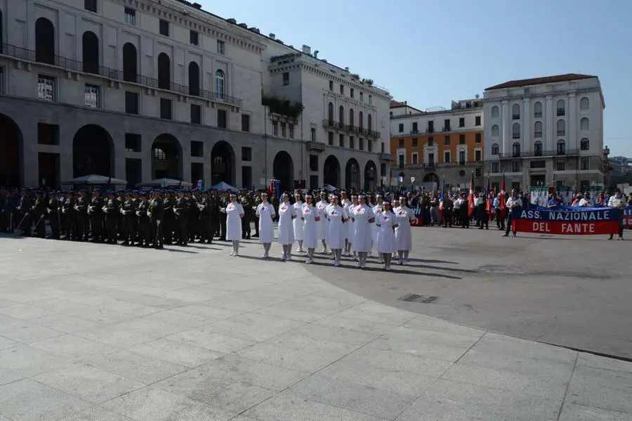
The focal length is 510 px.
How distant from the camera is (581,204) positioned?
26.9 meters

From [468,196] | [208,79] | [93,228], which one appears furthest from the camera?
[208,79]

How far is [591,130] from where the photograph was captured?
7631cm

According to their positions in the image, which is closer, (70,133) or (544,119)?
(70,133)

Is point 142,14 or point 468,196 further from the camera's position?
point 142,14

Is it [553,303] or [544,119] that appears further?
[544,119]

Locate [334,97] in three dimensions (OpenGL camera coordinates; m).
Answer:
(2.28, 13.88, -62.28)

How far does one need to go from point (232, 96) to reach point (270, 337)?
140ft

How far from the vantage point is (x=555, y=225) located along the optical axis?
21.4 metres

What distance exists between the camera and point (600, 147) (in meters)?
77.6

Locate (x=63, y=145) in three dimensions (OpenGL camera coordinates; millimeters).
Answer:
(-16667, 4312, -33500)

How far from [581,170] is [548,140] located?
659 cm

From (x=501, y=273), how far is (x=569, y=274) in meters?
1.59

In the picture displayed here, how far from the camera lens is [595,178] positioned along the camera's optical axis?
7650 cm

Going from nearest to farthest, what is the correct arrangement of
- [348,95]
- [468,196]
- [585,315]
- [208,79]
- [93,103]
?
[585,315], [468,196], [93,103], [208,79], [348,95]

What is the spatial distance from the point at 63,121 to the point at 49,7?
7292mm

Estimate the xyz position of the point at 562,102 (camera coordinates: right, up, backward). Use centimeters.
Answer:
(3768, 1645, -7769)

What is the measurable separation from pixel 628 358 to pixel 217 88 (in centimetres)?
4425

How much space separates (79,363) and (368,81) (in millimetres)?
67955

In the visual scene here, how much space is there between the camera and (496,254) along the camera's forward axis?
16375 mm

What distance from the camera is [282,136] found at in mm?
54031

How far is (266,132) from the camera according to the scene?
51.4 metres

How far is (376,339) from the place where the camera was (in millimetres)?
6793
